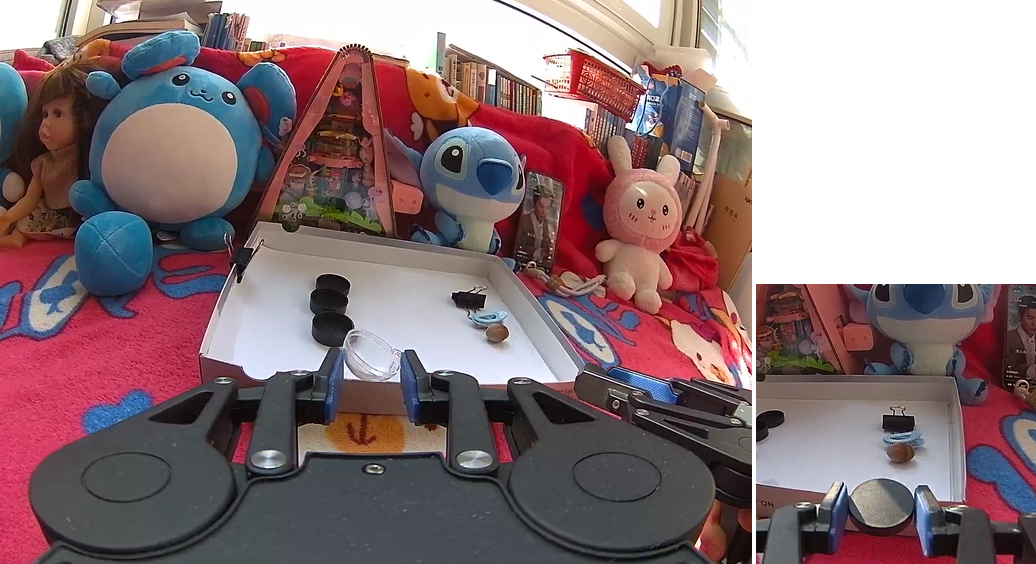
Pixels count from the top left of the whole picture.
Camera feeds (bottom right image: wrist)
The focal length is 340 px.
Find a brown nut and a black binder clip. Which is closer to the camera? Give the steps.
Brown nut: pixel (899, 453), depth ≈ 30.5 cm
Black binder clip: pixel (896, 421), depth ≈ 35.4 cm
Depths: 30.5 < 35.4
Closer: brown nut
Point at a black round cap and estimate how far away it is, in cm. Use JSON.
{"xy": [881, 506], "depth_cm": 12.9}
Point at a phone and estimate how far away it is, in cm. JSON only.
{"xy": [1029, 338], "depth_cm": 45.4}
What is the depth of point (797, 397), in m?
0.449
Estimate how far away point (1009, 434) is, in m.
0.341
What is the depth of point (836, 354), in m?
0.431
